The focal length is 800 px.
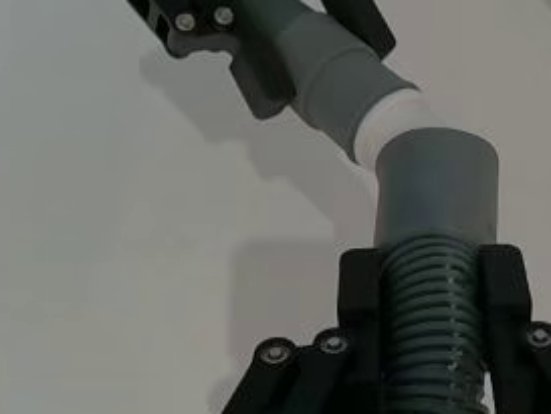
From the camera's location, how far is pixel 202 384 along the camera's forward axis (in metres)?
0.300

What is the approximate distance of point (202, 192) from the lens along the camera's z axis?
1.134 feet

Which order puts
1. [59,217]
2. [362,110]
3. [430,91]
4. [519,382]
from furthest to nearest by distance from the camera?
[430,91]
[59,217]
[362,110]
[519,382]

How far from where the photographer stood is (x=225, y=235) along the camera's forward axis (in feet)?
1.102

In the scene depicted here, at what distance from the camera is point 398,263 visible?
0.519ft

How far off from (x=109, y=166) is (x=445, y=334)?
0.224 m

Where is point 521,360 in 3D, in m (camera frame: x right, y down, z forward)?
(0.046, 0.029, 0.144)

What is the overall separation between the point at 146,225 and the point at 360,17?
15.1 centimetres

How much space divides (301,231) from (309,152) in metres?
0.042

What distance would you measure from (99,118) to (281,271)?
10.5 centimetres

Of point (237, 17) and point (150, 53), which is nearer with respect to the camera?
point (237, 17)

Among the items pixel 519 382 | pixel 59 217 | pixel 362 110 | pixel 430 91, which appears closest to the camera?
pixel 519 382

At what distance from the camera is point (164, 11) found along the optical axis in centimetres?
19.4

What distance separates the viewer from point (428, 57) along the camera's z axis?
0.415 metres

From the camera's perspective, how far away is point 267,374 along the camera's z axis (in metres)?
0.145

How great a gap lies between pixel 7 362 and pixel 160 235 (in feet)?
0.241

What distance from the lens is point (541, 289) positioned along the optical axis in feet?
1.129

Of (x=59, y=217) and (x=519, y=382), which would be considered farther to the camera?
(x=59, y=217)

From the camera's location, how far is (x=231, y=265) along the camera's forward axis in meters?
0.328

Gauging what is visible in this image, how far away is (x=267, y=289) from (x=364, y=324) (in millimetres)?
173

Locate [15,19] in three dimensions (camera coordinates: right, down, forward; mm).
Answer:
(-117, -86, 381)

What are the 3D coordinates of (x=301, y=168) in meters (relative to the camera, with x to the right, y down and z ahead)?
(0.013, -0.017, 0.360)
